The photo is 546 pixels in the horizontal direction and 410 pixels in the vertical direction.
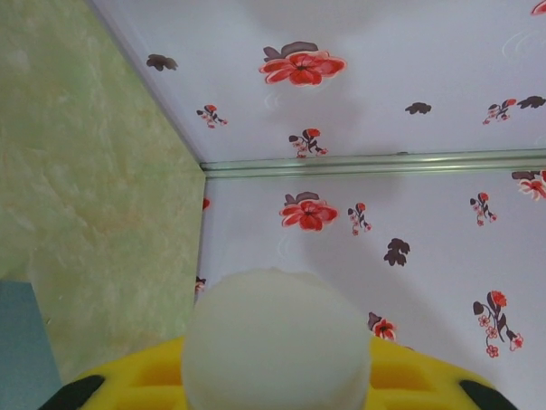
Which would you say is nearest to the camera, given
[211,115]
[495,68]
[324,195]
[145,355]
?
[145,355]

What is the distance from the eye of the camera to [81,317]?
0.348 metres

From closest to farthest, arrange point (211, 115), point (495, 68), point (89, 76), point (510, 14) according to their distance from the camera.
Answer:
1. point (89, 76)
2. point (510, 14)
3. point (495, 68)
4. point (211, 115)

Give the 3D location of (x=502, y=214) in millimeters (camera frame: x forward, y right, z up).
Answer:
(699, 457, -20)

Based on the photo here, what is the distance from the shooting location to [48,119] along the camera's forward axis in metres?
0.312

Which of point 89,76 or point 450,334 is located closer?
point 89,76

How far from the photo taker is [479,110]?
59.7 cm

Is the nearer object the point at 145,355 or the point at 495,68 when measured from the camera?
the point at 145,355

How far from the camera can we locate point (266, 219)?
75.6 centimetres

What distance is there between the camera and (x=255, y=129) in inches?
26.02

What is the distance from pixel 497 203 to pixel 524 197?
0.054 meters

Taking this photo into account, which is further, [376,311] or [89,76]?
[376,311]

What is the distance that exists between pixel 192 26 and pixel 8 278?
343mm

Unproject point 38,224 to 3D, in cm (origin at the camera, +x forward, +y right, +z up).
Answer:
(29.8, -19.8, -1.7)

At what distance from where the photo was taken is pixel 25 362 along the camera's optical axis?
279 millimetres

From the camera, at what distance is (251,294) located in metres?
0.063

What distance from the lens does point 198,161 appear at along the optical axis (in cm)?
76.2

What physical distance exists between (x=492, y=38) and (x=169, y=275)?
1.847ft

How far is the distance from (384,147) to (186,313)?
0.495m

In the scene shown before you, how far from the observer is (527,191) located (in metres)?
0.707

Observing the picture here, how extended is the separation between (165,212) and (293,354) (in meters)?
0.525

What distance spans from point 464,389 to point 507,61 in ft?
1.873

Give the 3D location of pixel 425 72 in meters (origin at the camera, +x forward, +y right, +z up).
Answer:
(0.516, 0.223, 0.193)
